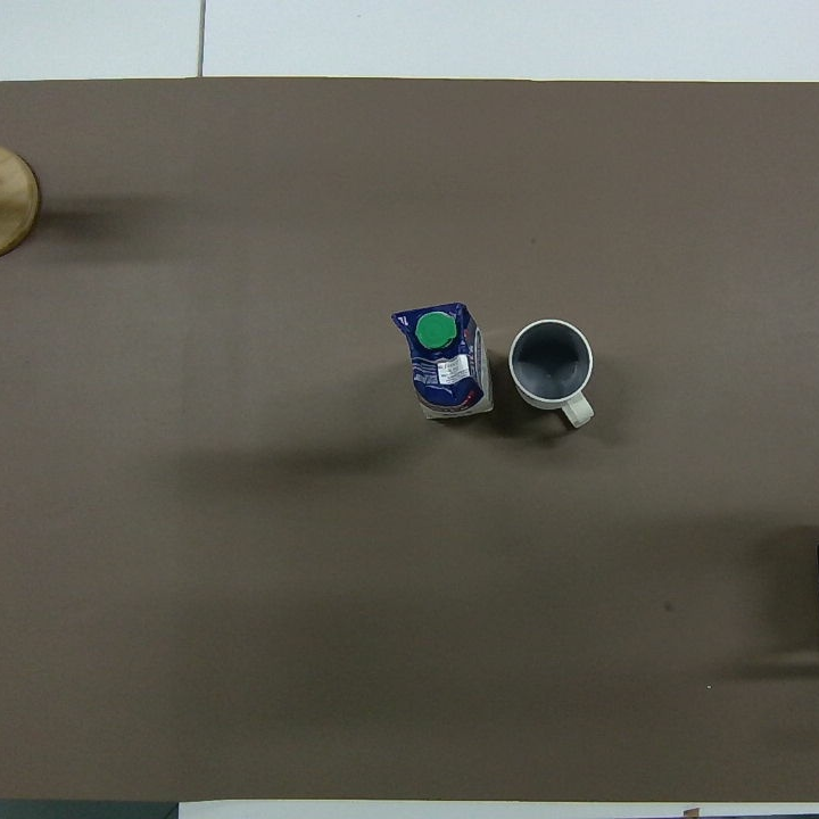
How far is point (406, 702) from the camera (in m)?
0.828
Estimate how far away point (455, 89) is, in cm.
89.3
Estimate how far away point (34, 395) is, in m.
0.854
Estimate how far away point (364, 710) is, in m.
0.818
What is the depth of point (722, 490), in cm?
84.6
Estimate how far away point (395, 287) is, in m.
0.876
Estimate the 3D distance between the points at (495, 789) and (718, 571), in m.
0.328
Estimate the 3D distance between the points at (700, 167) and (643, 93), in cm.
10.8
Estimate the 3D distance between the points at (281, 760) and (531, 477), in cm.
39.6
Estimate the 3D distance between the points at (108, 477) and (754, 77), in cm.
85.1
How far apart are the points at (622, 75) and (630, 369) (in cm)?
34.2
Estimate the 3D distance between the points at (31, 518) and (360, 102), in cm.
58.4
